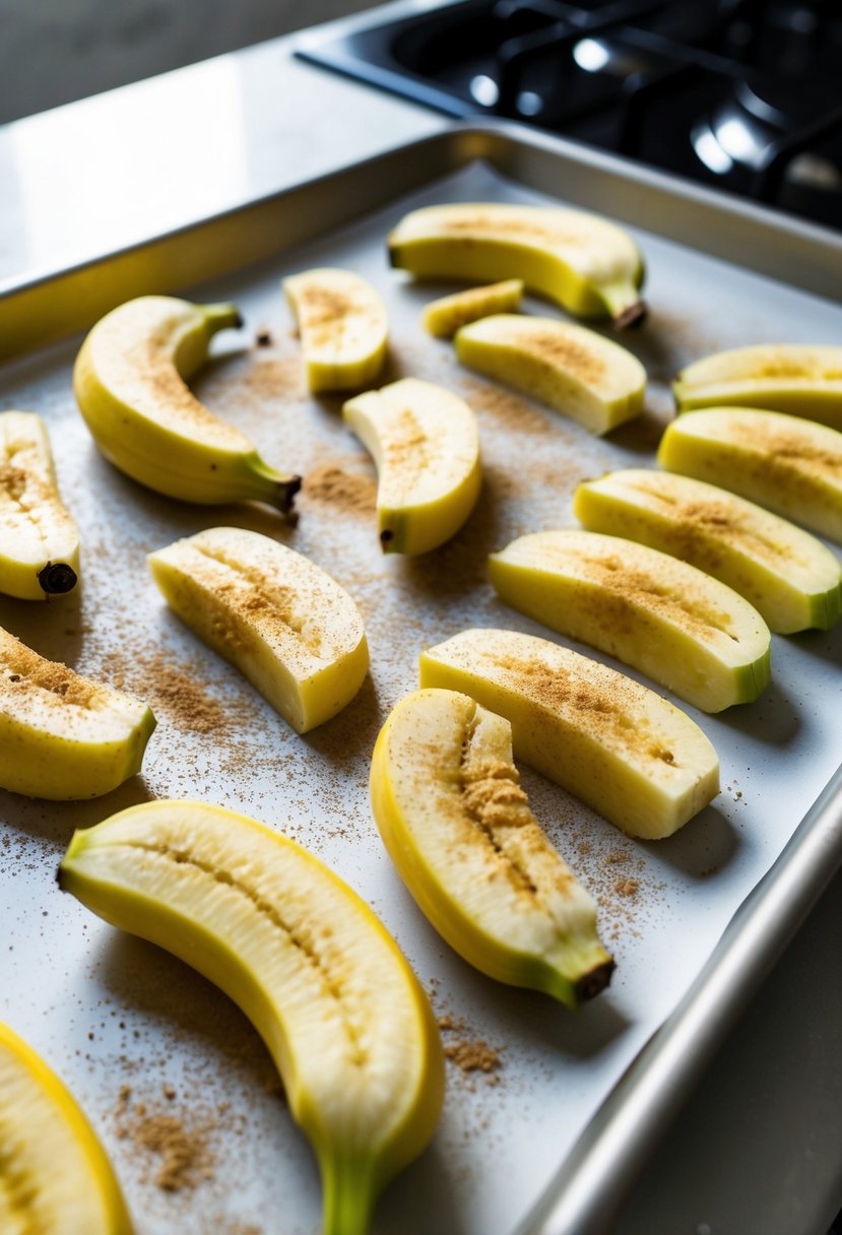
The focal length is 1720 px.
Pixel [565, 1056] vs pixel [432, 591]: is the first one nearer the camera?
Answer:
Yes
is the short banana chunk at [481, 849] closer than 30 inches to the camera
Answer:
Yes
I'd like the distance from the camera to pixel [571, 1020].
Answer:
17.9 inches
The short banana chunk at [481, 849] to pixel [565, 1056], how far?
Answer:
2.3 inches
camera to pixel [830, 1019] distance pls
Answer:
18.3 inches
Please estimate how far pixel [432, 591] lies from pixel [571, 1020].
Answer:
7.2 inches
